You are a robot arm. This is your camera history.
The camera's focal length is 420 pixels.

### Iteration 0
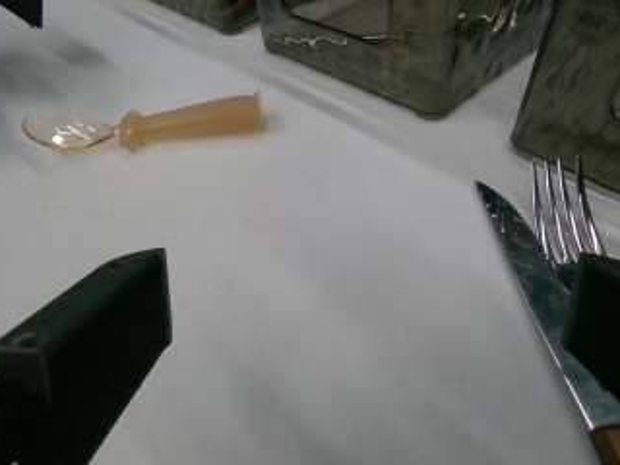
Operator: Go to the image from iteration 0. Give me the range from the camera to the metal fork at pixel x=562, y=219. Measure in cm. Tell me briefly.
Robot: Looks like 16.9cm.

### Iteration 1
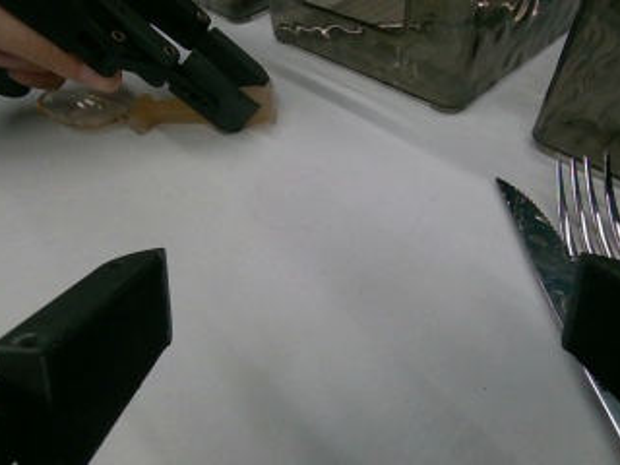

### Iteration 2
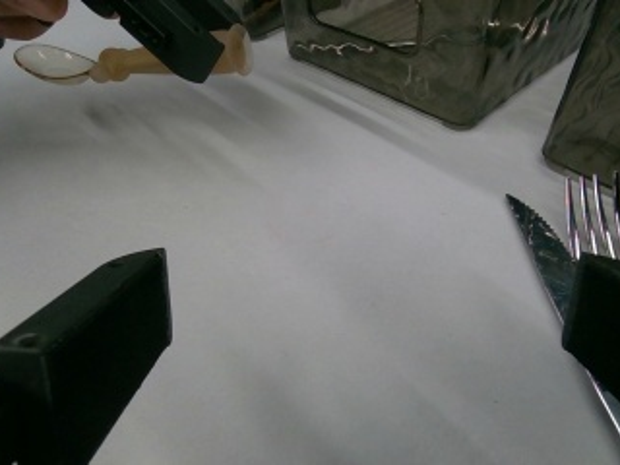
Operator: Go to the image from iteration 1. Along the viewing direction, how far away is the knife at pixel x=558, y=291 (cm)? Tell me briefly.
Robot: The depth is 14.1cm.
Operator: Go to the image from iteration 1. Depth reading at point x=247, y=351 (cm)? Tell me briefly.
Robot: 14.1cm or so.

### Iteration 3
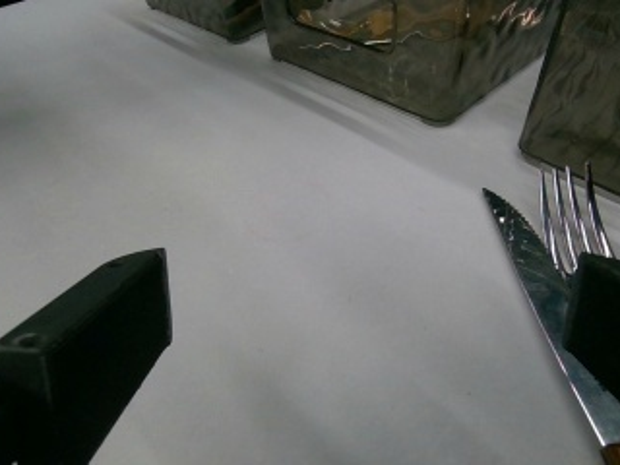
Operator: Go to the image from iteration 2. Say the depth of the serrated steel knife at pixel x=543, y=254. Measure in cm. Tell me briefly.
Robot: It's 15.9cm away.

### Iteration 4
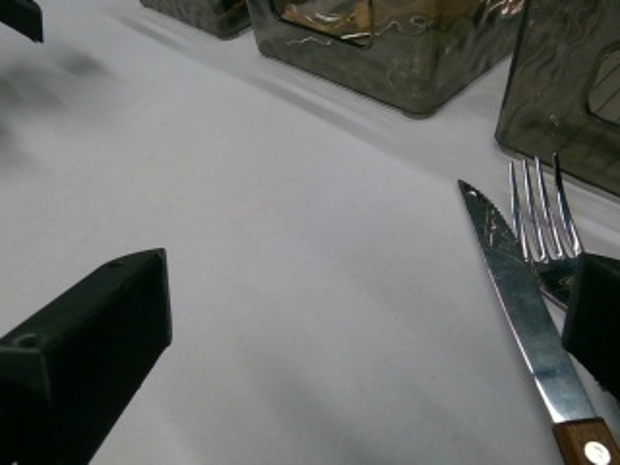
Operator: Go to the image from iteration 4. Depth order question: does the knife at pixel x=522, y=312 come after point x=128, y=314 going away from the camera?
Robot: yes
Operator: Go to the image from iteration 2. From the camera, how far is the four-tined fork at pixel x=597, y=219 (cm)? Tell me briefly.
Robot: That's 16.9cm.

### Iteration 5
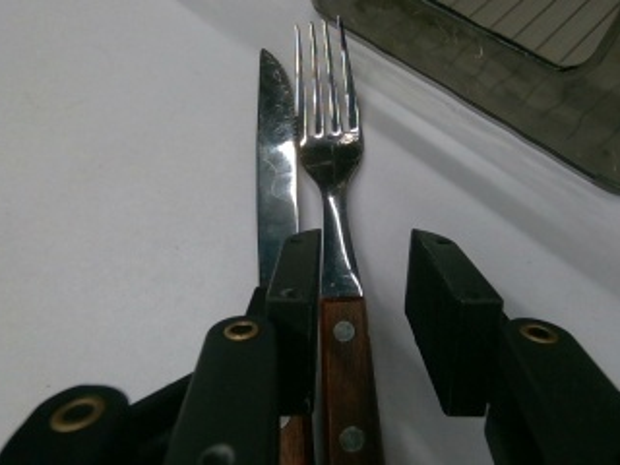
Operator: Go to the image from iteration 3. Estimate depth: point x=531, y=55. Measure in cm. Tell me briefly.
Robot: Its depth is about 24.8cm.
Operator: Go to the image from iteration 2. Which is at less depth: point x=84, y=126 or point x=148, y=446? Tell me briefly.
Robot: Closer: point x=148, y=446
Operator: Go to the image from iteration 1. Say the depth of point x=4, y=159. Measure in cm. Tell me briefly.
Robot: Somewhere near 23.0cm.
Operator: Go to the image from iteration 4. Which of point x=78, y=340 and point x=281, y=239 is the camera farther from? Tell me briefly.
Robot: Point x=281, y=239 is more distant.
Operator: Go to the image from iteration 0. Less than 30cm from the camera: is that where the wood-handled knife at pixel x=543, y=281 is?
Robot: yes
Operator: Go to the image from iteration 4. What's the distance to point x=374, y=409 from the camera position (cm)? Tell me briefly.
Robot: 13.2cm or so.
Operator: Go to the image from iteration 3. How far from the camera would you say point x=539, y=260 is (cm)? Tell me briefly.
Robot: I'd say 15.5cm.
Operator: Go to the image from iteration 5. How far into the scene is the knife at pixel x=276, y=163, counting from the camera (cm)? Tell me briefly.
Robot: 15.0cm from the camera.
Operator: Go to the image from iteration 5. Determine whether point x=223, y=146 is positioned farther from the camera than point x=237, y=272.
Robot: yes
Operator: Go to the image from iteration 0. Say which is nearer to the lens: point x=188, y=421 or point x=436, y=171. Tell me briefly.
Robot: Point x=188, y=421, by the look of it.
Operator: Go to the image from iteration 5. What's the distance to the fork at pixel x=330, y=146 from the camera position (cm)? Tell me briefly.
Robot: 15.2cm.
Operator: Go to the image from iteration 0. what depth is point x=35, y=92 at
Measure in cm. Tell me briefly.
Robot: Depth: 29.4cm.
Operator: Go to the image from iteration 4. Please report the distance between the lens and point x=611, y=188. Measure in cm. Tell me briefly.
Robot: About 16.8cm.
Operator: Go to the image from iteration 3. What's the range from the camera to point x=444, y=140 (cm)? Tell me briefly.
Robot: Depth: 21.3cm.
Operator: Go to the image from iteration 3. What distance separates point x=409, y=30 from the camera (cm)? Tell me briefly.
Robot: The camera is 19.8cm from point x=409, y=30.
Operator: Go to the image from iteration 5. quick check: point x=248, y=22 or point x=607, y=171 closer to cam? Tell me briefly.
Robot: That would be point x=607, y=171.
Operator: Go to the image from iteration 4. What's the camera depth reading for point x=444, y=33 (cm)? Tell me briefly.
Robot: That's 19.6cm.
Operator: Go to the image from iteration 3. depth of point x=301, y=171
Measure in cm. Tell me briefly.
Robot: Somewhere near 21.0cm.
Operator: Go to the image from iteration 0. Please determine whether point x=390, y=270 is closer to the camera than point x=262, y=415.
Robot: no
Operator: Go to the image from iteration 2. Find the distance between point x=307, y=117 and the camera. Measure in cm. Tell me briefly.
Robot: About 24.4cm from the camera.
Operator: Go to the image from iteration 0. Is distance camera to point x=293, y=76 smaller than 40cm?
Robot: yes
